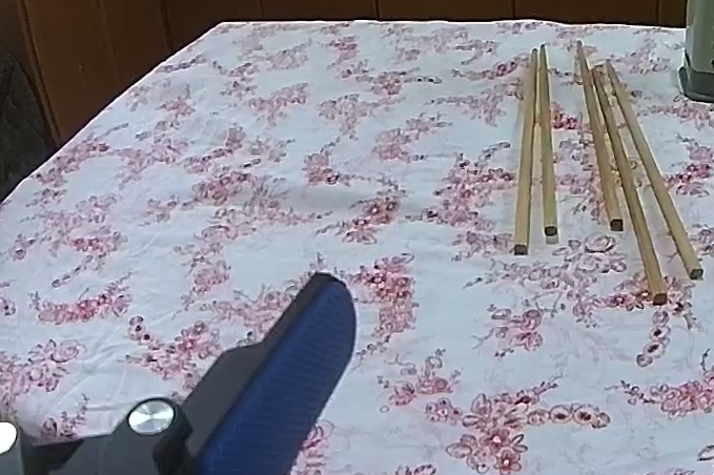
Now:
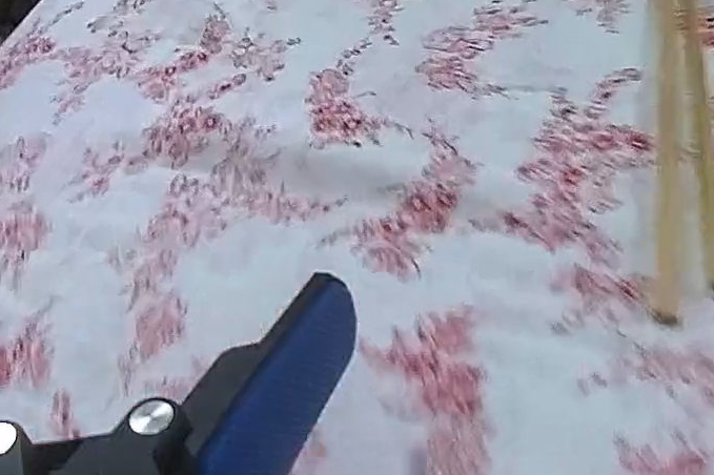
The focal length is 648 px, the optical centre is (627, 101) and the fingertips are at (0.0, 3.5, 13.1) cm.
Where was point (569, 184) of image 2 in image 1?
[464, 197]
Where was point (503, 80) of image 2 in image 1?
[425, 153]
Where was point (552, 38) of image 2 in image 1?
[455, 132]
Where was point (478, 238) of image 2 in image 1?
[410, 224]
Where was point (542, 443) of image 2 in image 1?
[445, 310]
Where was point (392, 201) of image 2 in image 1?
[359, 210]
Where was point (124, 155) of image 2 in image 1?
[179, 200]
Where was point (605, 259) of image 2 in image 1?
[484, 228]
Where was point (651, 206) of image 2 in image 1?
[513, 204]
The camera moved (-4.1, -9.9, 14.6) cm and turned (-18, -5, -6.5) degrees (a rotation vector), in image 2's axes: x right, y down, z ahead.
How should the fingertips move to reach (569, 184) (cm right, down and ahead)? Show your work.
Match in image 1: (464, 197)
Lens distortion: small
Corrected for the turn = (464, 197) rotated by (18, 5, 6.5) degrees = (524, -24)
Shift in y = -24 - 184 = -208 px
Pixels from centre = -24 - 101 = -125 px
Depth = (focal length · move down - pixels from centre · move ahead) / shift = (648 · (-9.9) - (-125) · 14.6) / (-208) = (-6415.2 - (-1825)) / (-208) = -4590.2 / (-208) = 22.1 cm
Right of the camera = (x - centre x) · depth / focal length = (569 - 627) · 22.1 / 648 = -2.0 cm
Down from the camera = (y - centre y) · depth / focal length = (184 - 101) · 22.1 / 648 = 2.8 cm
Offset = (right, down, depth) - fingertips = (-2.0, 2.8, 22.1) - (0.0, 3.5, 13.1) = (-2.0, -0.7, 9.0) cm
Is that point where the fingertips would close? no
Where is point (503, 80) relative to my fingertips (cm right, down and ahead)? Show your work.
Match in image 1: (425, 153)
Lens distortion: small
Corrected for the turn = (425, 153) rotated by (18, 5, 6.5) degrees = (488, -73)
Shift in y = -73 - 80 = -153 px
Pixels from centre = -73 - 101 = -174 px
Depth = (focal length · move down - pixels from centre · move ahead) / shift = (648 · (-9.9) - (-174) · 14.6) / (-153) = (-6415.2 - (-2540.4)) / (-153) = -3874.8 / (-153) = 25.3 cm
Right of the camera = (x - centre x) · depth / focal length = (503 - 627) · 25.3 / 648 = -4.8 cm
Down from the camera = (y - centre y) · depth / focal length = (80 - 101) · 25.3 / 648 = -0.8 cm
Offset = (right, down, depth) - fingertips = (-4.8, -0.8, 25.3) - (0.0, 3.5, 13.1) = (-4.8, -4.3, 12.2) cm
Is that point where the fingertips would close? no
